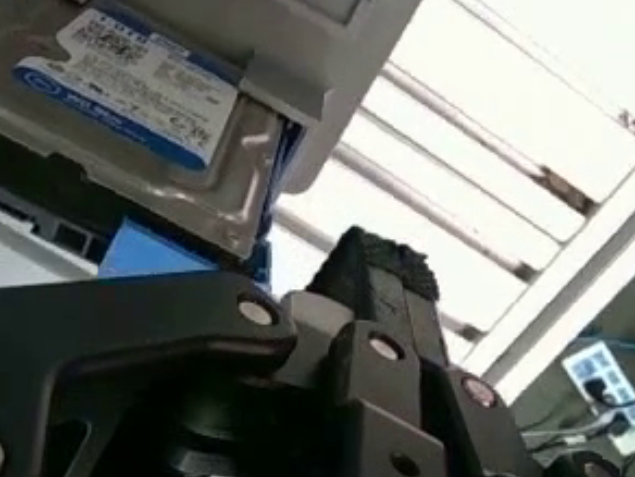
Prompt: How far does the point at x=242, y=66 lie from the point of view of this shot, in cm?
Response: 35.1 centimetres

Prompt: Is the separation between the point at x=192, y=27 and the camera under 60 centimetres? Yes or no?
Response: yes

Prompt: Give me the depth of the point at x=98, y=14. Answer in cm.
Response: 31.5 centimetres

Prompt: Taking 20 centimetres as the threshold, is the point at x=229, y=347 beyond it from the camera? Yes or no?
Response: no

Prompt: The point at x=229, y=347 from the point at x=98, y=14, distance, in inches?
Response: 9.4 inches

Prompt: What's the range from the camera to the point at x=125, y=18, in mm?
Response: 325 millimetres

